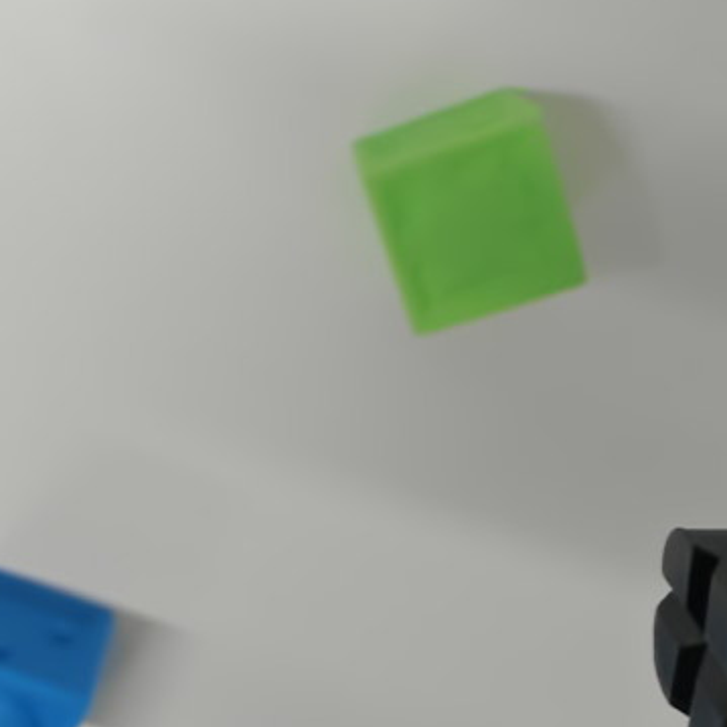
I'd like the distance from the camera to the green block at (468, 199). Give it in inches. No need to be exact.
12 in
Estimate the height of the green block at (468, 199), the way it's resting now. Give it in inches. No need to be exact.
2 in
